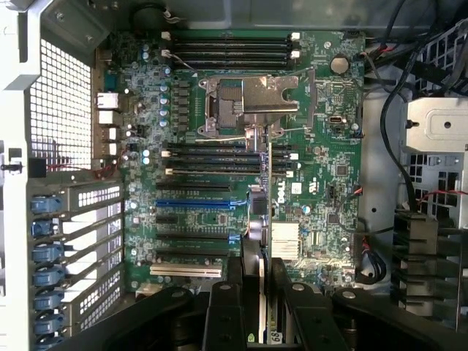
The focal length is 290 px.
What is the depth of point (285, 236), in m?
0.338
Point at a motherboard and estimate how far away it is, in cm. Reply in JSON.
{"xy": [192, 164], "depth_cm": 34.2}
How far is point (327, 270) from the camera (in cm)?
34.3
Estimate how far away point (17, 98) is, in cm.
19.8
